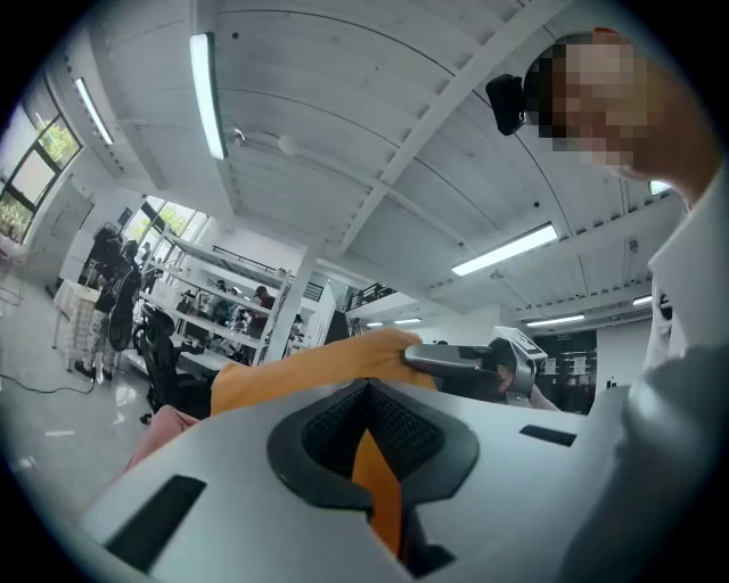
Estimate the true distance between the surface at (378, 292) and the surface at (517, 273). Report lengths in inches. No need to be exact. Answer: Straight line: 126 inches.
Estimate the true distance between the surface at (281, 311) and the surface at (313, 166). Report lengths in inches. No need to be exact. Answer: Straight line: 77 inches.
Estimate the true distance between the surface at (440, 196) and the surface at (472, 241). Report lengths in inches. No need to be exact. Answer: Straight line: 33 inches.
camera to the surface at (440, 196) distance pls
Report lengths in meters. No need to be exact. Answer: 1.57 meters.
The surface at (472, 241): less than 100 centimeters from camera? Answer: No
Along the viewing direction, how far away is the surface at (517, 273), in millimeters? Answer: I'd estimate 2232 millimeters.
